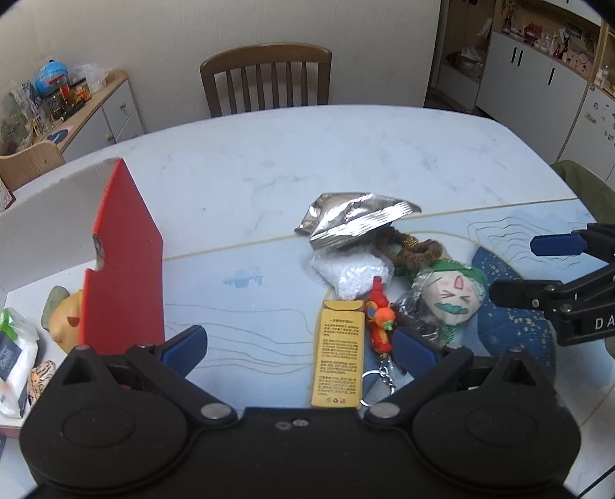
Question: Give the 3D distance separating the yellow carton located at [339, 362] and the surface at [415, 36]. Use centimeters. Digits only.
Answer: 131.4

Question: what's the gap in depth from the surface at [415, 36] to the surface at [491, 115]
Use centimeters. Digits only.
Answer: 98.2

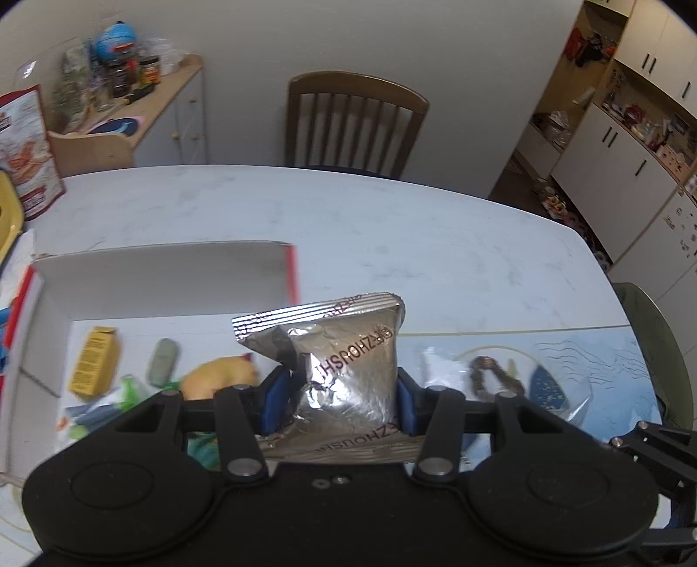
Question: Give the 3D distance separating the yellowish toy located at [222, 377] and the mat located at [588, 353]. Use centimeters. Digits only.
Answer: 53.6

